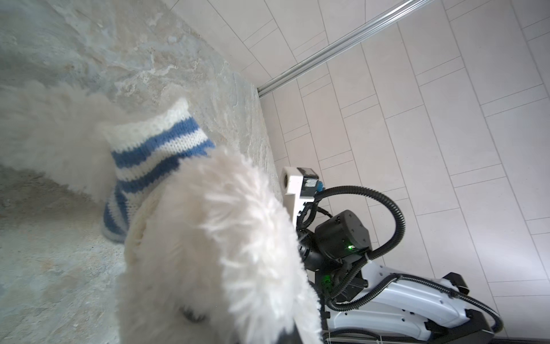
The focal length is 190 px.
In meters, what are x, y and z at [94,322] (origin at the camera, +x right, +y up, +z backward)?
(-0.195, -0.149, -0.218)

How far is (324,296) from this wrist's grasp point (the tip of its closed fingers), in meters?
0.285

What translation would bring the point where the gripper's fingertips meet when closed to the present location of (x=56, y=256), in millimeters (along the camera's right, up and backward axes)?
(-224, -22, -111)

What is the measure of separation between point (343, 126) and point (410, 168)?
273mm

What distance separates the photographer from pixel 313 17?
0.629m

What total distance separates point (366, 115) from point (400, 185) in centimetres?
27.2

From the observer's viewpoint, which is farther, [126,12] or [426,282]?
[126,12]

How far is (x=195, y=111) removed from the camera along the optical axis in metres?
0.462

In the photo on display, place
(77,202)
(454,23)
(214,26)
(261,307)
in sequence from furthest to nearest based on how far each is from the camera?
1. (454,23)
2. (214,26)
3. (77,202)
4. (261,307)

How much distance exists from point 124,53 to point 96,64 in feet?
0.208

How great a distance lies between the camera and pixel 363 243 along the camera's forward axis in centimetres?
27.9

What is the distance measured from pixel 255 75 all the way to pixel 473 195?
86.2 cm

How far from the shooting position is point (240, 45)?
2.167 feet

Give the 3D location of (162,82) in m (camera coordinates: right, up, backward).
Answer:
(-0.212, 0.195, -0.397)

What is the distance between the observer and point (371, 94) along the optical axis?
2.383ft

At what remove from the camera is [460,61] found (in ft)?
2.003

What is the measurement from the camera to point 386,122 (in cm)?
70.4

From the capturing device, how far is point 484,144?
1.919 feet

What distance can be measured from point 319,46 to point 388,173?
0.526 meters

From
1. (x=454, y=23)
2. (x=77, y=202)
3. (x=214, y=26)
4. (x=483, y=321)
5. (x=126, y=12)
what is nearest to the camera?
(x=77, y=202)

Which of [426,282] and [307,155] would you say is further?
[307,155]

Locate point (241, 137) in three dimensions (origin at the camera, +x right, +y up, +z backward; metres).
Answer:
(-0.080, 0.137, -0.621)

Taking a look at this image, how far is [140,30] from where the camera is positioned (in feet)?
1.244

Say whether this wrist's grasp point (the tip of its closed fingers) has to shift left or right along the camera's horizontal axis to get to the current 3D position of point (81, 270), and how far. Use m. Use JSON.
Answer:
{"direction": "left", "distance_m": 0.211}

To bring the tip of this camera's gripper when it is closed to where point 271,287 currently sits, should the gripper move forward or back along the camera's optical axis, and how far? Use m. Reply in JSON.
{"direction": "back", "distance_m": 0.025}

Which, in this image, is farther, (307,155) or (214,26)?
(307,155)

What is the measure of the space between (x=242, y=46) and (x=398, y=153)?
658 mm
